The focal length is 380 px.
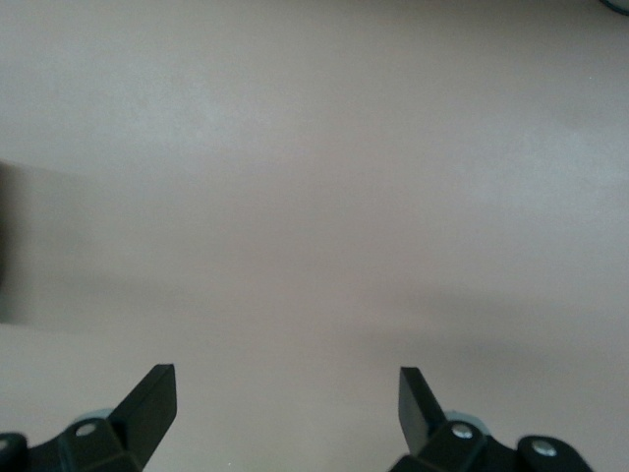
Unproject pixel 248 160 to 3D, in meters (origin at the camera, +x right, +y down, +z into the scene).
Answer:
(-0.102, -0.113, 0.561)

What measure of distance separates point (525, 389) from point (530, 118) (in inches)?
16.30

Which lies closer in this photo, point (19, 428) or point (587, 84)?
point (587, 84)

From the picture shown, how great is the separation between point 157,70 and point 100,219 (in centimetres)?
24.0

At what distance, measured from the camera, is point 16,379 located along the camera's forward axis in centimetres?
61.8

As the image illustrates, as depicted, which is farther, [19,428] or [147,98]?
[19,428]

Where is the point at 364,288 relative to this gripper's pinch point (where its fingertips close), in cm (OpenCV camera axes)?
(8.3, 1.8, 41.7)

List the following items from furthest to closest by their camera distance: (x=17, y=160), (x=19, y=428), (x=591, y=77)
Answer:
(x=19, y=428)
(x=17, y=160)
(x=591, y=77)

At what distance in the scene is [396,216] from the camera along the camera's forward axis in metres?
0.56

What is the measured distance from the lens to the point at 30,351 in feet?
2.00

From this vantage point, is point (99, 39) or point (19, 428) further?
point (19, 428)

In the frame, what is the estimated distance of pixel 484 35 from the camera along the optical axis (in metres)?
0.53

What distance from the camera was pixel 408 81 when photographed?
540 millimetres

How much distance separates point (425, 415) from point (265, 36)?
553mm

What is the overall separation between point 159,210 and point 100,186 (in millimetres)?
97

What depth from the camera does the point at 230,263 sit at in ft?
1.91

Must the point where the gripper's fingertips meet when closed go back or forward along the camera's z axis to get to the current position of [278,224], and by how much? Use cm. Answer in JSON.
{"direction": "forward", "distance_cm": 40.8}

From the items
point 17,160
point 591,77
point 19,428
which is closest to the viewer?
point 591,77

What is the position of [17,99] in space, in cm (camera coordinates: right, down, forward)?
(-44.6, -20.5, 56.1)

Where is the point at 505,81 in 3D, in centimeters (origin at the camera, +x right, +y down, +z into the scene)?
(26.8, -22.2, 53.5)

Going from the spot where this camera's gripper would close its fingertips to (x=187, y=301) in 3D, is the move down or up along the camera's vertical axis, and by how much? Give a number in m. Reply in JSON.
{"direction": "down", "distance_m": 0.040}

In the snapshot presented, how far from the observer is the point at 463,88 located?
1.766 feet

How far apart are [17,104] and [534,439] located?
728 mm

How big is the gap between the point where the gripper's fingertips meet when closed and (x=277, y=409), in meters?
0.50

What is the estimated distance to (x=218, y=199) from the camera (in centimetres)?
57.0

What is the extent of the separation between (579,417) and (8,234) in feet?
3.09

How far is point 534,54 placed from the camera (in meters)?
0.53
